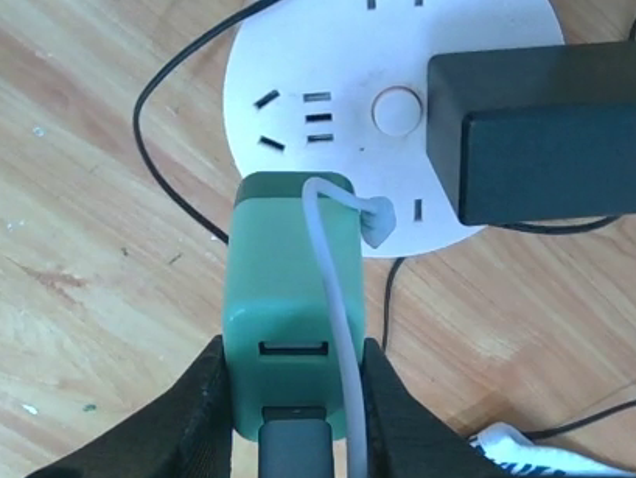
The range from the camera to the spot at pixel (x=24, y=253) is 24.8 centimetres.
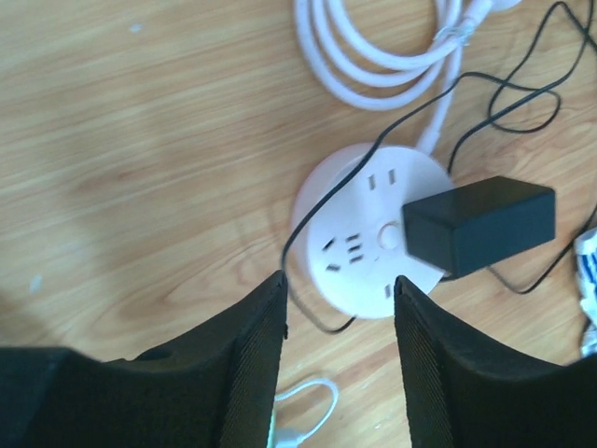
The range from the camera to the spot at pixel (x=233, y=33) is 20.1 centimetres.
